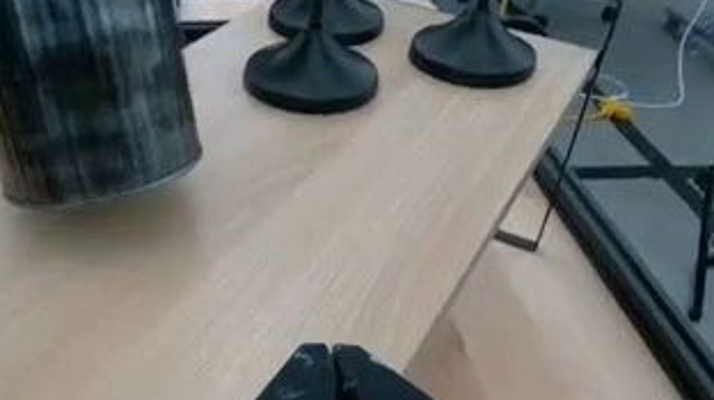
- Work out how far the spot at pixel (x=637, y=40) is from the spot at pixel (x=213, y=145). Measure in millimetres.
- 3299 millimetres.
- Work out how far the spot at pixel (x=381, y=380) is from the spot at pixel (x=316, y=190). Measure in millimetres.
- 236 millimetres.
- Work out how far the spot at pixel (x=358, y=10) is from the spot at pixel (x=415, y=44). Measure in millimetres.
- 46 millimetres.
